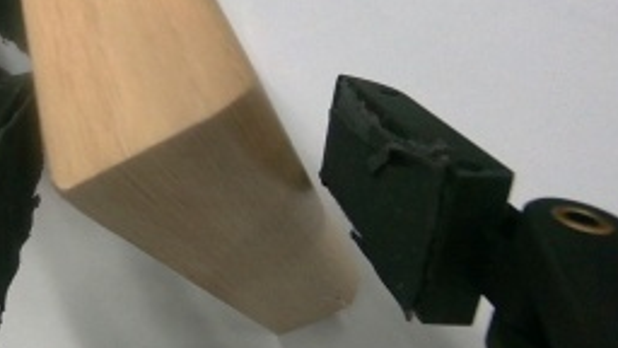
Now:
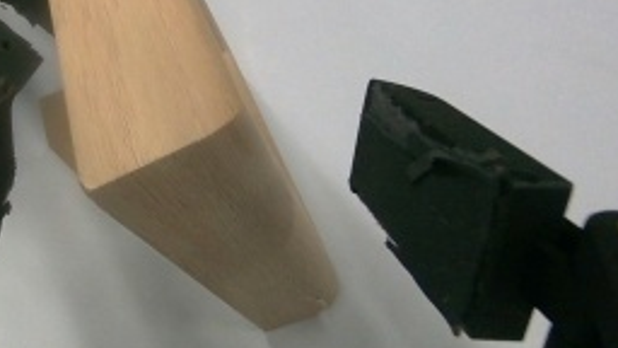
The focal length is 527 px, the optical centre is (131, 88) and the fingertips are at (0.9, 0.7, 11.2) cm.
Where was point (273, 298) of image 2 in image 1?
[286, 300]
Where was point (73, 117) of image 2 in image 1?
[43, 101]
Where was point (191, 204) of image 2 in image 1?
[194, 201]
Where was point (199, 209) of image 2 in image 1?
[205, 207]
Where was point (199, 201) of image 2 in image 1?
[202, 198]
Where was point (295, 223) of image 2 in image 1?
[314, 218]
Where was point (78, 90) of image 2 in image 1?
[49, 67]
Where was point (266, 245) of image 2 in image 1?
[281, 244]
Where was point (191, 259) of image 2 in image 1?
[195, 265]
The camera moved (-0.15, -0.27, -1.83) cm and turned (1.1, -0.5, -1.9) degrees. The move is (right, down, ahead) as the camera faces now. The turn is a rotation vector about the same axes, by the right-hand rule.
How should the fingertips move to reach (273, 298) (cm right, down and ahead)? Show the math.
In image 1: (286, 300)
Lens distortion: small
With the camera's turn undone = (286, 300) rotated by (-1.1, 0.5, 1.9) degrees = (285, 318)
Shift in y = 318 - 298 = 20 px
Pixels from centre = 318 - 88 = 230 px
Depth = (focal length · move down - pixels from centre · move ahead) / shift = (527 · (-0.27) - 230 · (-1.83)) / 20 = (-142.29 - (-420.9)) / 20 = 278.61 / 20 = 13.9 cm
Right of the camera = (x - centre x) · depth / focal length = (273 - 131) · 13.9 / 527 = 3.7 cm
Down from the camera = (y - centre y) · depth / focal length = (298 - 88) · 13.9 / 527 = 5.5 cm
Offset = (right, down, depth) - fingertips = (3.7, 5.5, 13.9) - (0.9, 0.7, 11.2) = (2.8, 4.8, 2.7) cm
Between the fingers? no
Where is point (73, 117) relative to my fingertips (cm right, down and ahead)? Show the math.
In image 1: (43, 101)
Lens distortion: small
With the camera's turn undone = (43, 101) rotated by (-1.1, 0.5, 1.9) degrees = (47, 108)
Shift in x = 47 - 73 = -26 px
Pixels from centre = 47 - 131 = -84 px
Depth = (focal length · move right - pixels from centre · move ahead) / shift = (527 · (-0.15) - (-84) · (-1.83)) / (-26) = (-79.05 - 153.72) / (-26) = -232.77 / (-26) = 9.0 cm
Right of the camera = (x - centre x) · depth / focal length = (73 - 131) · 9.0 / 527 = -1.0 cm
Down from the camera = (y - centre y) · depth / focal length = (117 - 88) · 9.0 / 527 = 0.5 cm
Offset = (right, down, depth) - fingertips = (-1.0, 0.5, 9.0) - (0.9, 0.7, 11.2) = (-1.9, -0.2, -2.2) cm
Between the fingers? yes
